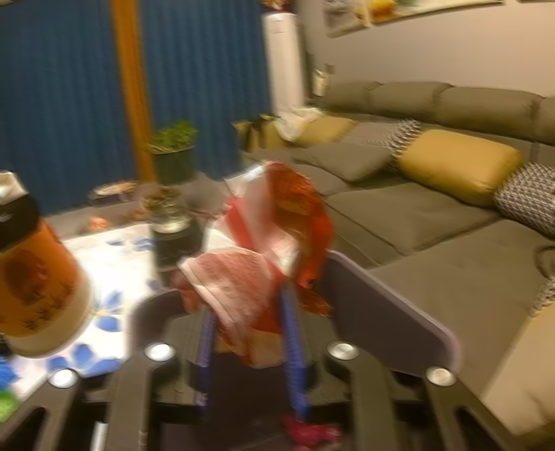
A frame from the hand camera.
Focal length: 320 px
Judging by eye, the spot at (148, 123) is 2.94 meters from the camera.
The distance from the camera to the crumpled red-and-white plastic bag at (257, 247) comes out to 0.12 meters.
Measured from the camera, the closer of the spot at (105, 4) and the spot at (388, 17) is the spot at (388, 17).
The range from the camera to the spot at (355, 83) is 2.38 meters.
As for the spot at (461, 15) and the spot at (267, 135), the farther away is the spot at (267, 135).
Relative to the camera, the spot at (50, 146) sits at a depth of 2.58 meters.
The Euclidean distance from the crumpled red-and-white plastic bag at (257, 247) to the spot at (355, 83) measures 2.60 meters.
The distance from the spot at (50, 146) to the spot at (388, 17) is 3.24 meters.
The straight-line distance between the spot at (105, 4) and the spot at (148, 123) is 1.38 meters.
